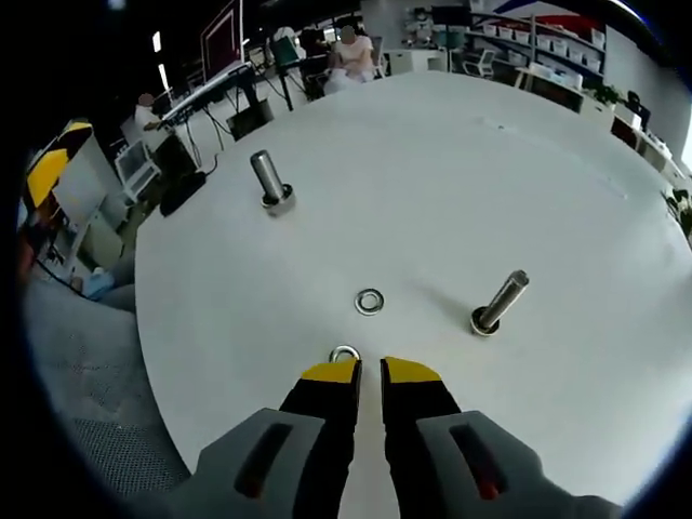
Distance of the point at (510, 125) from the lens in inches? 11.9
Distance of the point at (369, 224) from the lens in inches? 7.6
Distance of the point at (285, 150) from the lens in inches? 12.6
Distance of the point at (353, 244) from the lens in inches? 7.2
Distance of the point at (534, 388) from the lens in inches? 3.7
